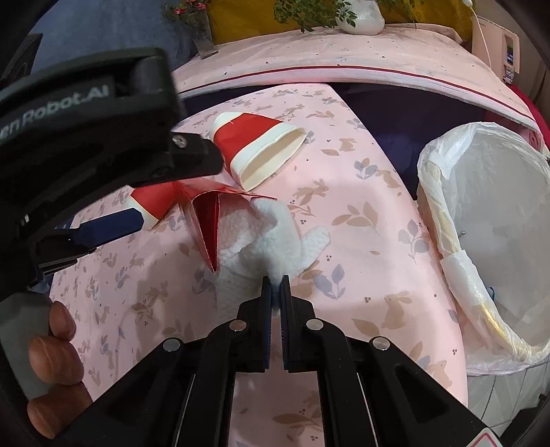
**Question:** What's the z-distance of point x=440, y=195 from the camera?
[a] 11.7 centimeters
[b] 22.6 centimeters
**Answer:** a

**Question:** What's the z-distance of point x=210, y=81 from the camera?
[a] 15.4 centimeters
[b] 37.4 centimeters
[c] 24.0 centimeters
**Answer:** b

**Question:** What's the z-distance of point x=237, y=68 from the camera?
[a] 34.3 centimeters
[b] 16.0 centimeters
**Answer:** a

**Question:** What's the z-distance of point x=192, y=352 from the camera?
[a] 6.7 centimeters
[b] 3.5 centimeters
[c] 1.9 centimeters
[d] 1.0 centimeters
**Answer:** a

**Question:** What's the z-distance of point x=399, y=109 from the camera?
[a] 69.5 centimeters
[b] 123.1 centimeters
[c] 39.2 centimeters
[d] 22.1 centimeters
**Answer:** c

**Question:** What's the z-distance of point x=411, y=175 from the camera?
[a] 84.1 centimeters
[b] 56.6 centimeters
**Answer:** b

